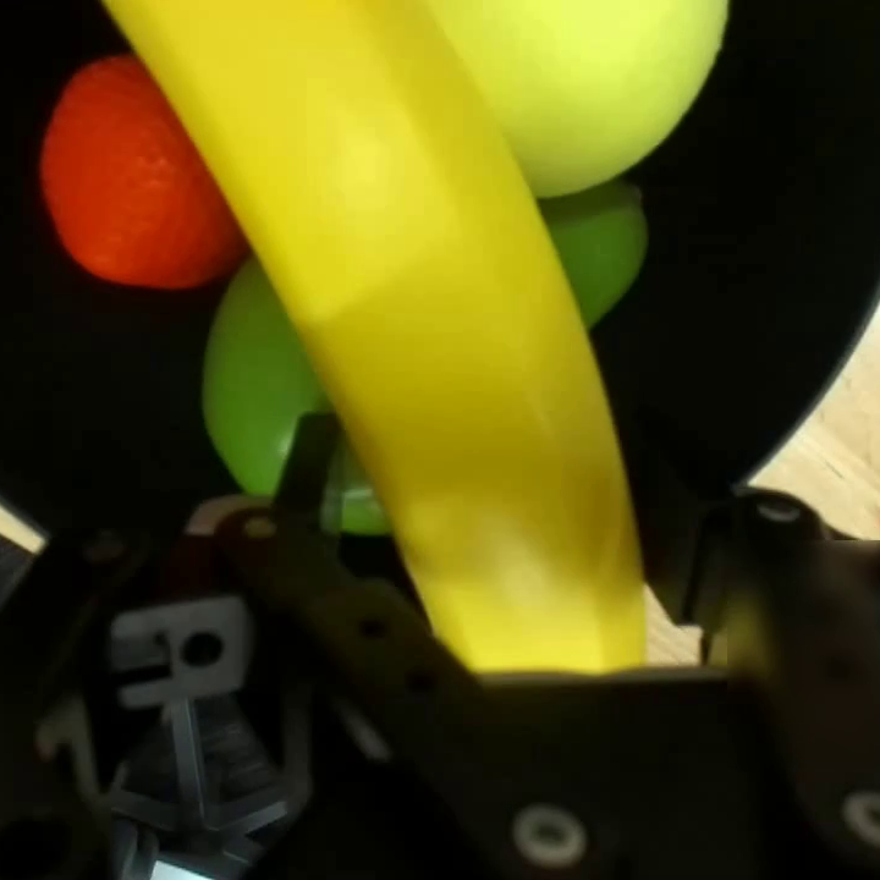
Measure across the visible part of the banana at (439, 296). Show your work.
Actual size: about 3.9 cm
Edges: (315, 362), (549, 238)
Apparent size = sqrt((549 - 315)^2 + (362 - 238)^2) = 265 px
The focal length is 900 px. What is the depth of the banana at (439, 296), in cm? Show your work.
Depth = focal length * actual size / apparent size = 900 * 3.9 / 265 = 13.2 cm
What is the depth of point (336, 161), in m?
0.121
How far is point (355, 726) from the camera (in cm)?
8.4
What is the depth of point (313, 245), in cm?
12.6
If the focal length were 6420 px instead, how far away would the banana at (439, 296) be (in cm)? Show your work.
Depth = focal length * actual size / apparent size = 6420 * 3.9 / 265 = 94.5 cm
